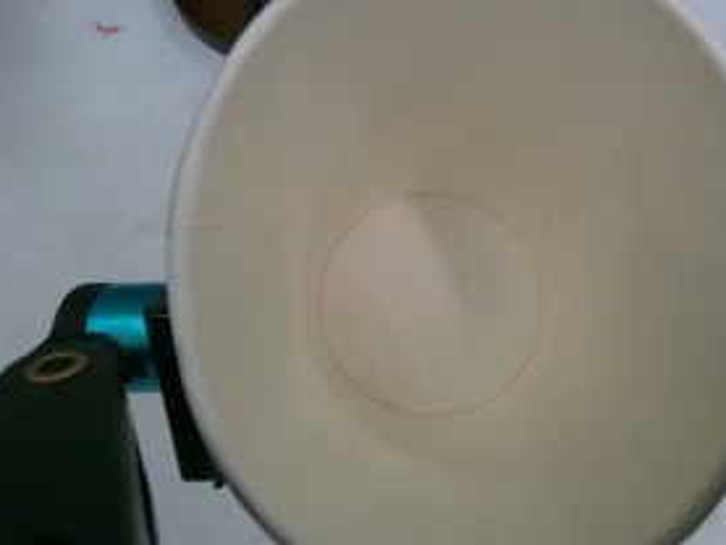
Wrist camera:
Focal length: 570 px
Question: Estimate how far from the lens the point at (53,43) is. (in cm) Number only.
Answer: 25.3

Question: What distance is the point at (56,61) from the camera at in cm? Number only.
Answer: 24.9

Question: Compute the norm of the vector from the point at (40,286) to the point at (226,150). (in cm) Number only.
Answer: 17.4

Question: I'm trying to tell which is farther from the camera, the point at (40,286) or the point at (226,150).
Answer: point at (40,286)

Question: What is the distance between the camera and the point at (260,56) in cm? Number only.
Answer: 6.9

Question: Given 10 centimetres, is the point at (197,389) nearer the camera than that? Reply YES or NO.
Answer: YES.

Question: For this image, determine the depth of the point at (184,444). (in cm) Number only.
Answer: 7.9

